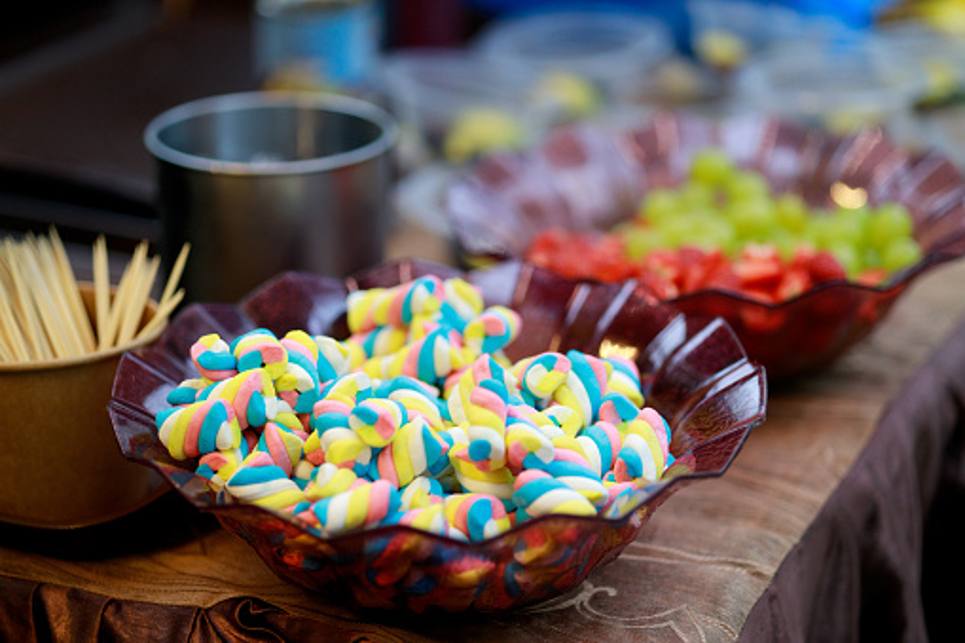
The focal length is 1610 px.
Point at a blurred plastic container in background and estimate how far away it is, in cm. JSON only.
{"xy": [582, 46], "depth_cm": 146.4}
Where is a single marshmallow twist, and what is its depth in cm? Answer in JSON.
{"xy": [393, 304], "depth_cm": 73.6}
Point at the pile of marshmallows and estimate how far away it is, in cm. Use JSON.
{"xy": [414, 422], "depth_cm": 62.9}
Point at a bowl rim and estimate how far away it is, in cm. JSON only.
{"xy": [444, 539], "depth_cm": 59.0}
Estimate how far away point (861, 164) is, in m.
1.054
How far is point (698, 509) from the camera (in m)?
0.769
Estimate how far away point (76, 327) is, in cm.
73.8
